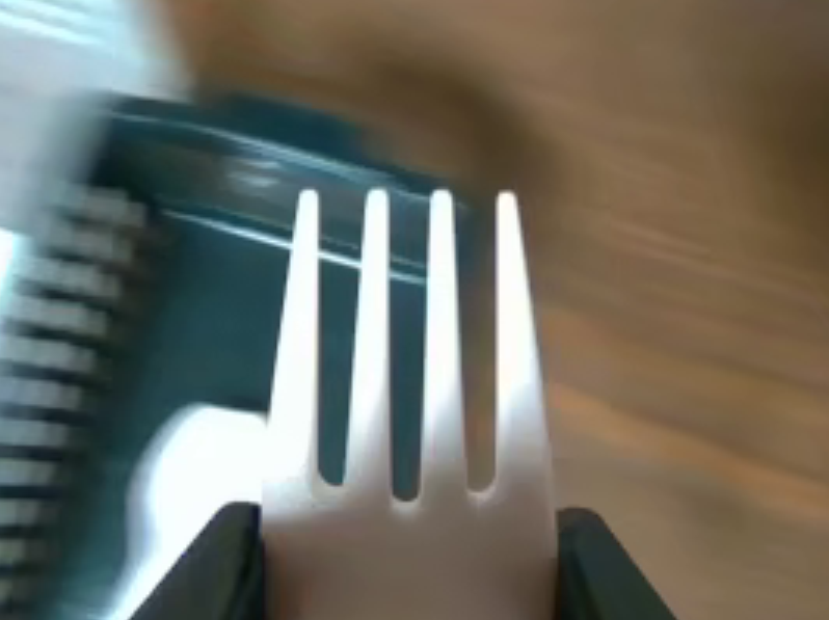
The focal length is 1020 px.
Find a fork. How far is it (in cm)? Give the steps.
Pixel: (406, 581)
Edges: (263, 486), (550, 486)
Size in the image = 550 - 263 = 287 px
Actual size ≈ 2.6 cm
Depth = focal length · actual size / size in the image = 1020 · 2.6 / 287 = 9.2 cm
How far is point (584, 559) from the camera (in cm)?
8.4
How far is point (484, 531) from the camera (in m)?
0.088
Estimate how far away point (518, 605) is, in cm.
8.7
